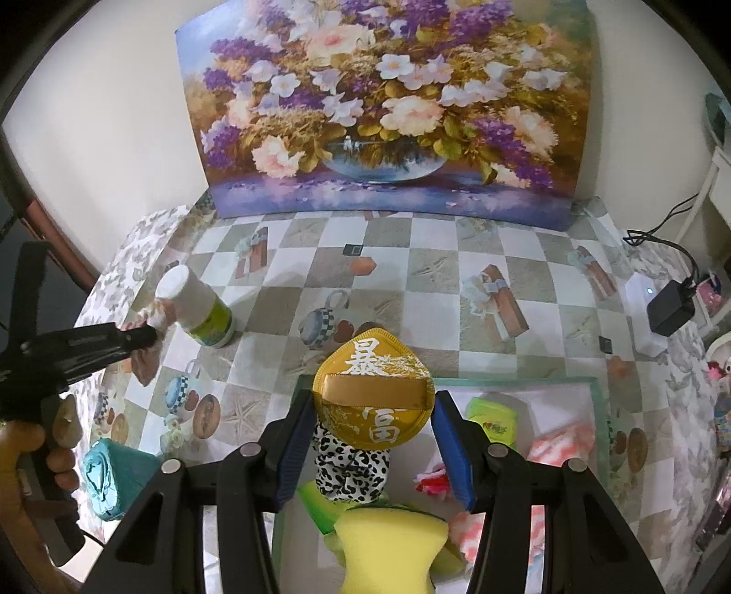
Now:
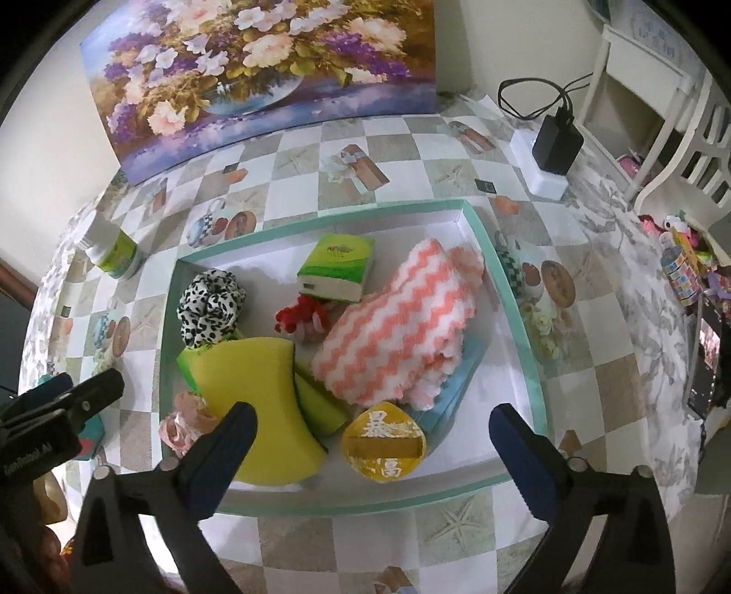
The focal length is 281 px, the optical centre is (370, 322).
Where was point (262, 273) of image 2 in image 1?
hidden
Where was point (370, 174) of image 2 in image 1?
[512, 314]
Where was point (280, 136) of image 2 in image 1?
[409, 222]
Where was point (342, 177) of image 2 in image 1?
[485, 311]
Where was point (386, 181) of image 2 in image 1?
[526, 327]
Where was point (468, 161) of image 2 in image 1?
[594, 312]
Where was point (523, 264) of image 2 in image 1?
[618, 433]
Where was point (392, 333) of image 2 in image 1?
hidden
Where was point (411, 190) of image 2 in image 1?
[547, 342]
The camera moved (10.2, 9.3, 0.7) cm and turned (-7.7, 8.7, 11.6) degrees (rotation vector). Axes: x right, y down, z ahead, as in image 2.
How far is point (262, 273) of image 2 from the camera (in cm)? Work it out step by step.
Match in image 1: hidden, so can't triangulate
Estimated depth: about 24.7 cm
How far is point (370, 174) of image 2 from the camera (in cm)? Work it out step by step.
Match in image 1: (512, 314)
Lens distortion: too large to triangulate
Estimated depth: about 28.7 cm
